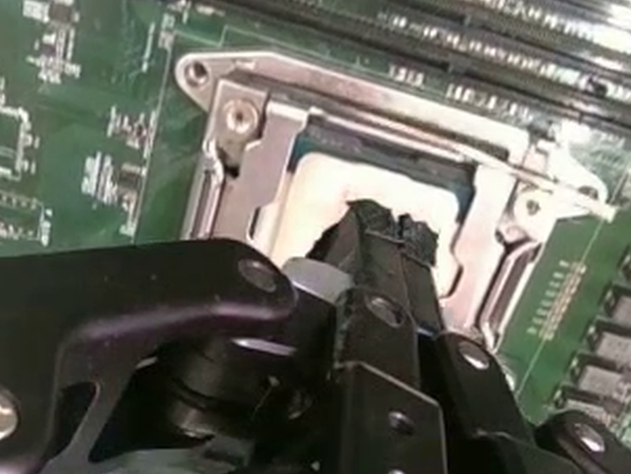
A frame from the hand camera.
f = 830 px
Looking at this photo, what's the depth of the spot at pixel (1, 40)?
Maybe 193 millimeters.

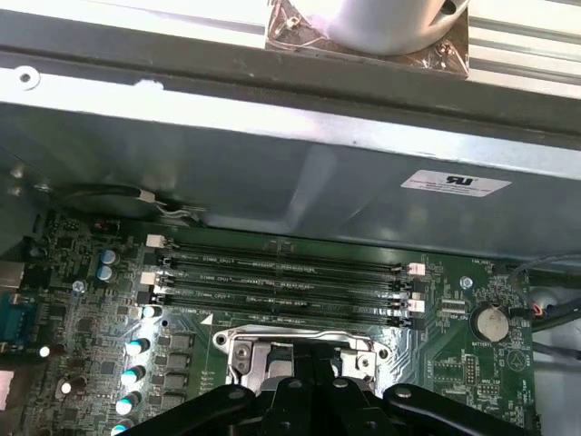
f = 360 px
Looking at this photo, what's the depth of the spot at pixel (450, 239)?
Maybe 191 millimeters.

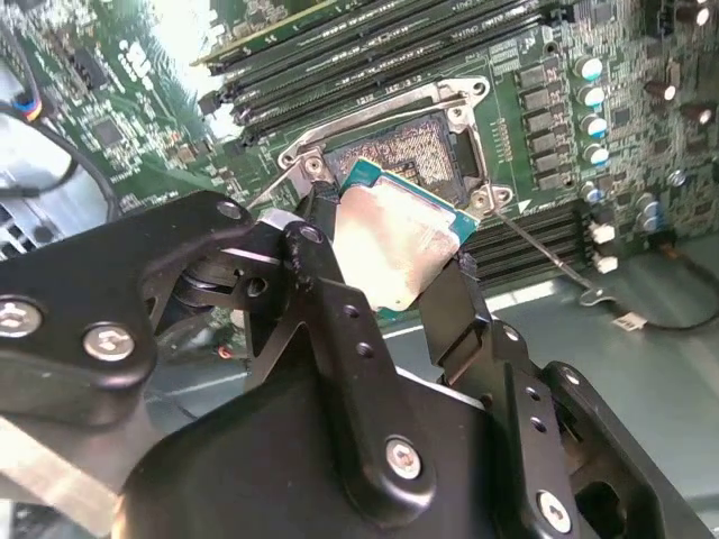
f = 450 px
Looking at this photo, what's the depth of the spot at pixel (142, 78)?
Maybe 196 millimeters.

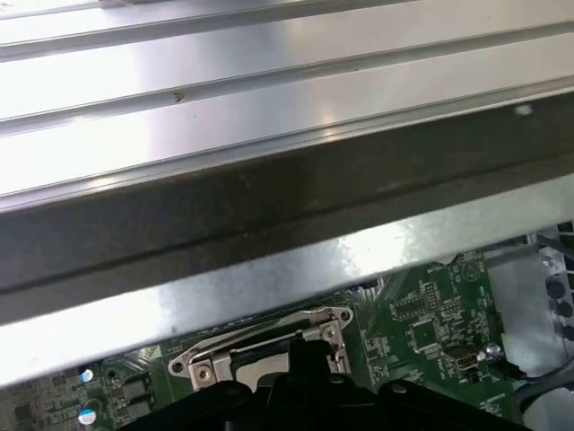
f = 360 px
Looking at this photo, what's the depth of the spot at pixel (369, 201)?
Maybe 46 millimeters.

